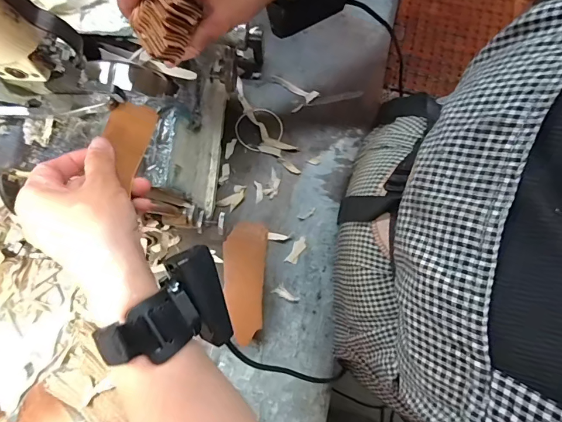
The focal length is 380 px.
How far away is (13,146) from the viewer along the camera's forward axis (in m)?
0.31

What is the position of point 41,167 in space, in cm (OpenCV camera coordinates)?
(-17.0, -3.1, 27.0)

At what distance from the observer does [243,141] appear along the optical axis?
459 mm

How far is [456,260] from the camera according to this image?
0.625ft

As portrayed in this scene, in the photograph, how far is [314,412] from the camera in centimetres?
40.1

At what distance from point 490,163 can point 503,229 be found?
0.04m

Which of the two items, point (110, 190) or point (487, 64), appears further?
point (110, 190)

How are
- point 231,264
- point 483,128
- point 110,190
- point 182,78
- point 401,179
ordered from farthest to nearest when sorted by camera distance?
point 231,264
point 182,78
point 401,179
point 110,190
point 483,128

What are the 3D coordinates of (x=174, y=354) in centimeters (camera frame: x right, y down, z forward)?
(-6.3, 8.5, 22.5)

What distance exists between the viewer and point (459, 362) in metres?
0.18

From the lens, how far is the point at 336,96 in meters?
0.47

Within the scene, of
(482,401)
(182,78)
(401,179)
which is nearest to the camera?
(482,401)

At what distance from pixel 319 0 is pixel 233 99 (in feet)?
0.53

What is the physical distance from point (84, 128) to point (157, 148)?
0.06 metres

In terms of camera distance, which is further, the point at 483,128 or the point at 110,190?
the point at 110,190

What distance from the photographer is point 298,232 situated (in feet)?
1.44

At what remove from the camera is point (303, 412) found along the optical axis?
0.40m

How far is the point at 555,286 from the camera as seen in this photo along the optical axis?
0.16 meters

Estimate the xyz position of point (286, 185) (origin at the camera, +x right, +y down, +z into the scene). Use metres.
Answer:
(0.007, -0.030, 0.450)

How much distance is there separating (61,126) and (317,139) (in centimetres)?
26.8

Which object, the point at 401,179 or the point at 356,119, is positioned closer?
the point at 401,179

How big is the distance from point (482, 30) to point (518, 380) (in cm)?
69.3

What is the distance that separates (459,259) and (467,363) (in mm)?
48
